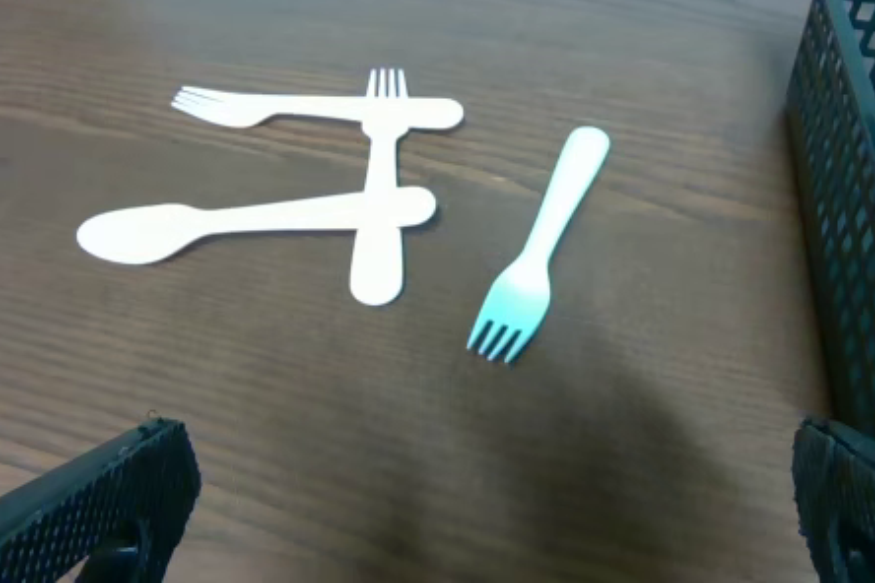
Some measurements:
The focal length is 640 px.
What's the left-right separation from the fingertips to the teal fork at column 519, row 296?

Right 1.4 centimeters

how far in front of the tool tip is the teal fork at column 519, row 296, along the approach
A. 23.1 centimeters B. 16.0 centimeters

B

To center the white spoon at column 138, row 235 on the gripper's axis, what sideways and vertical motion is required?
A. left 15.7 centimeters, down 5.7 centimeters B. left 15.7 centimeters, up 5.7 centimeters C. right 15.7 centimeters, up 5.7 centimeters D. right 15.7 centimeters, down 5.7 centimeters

A

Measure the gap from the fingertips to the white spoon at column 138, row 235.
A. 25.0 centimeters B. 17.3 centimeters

A

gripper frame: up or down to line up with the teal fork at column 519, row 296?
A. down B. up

A

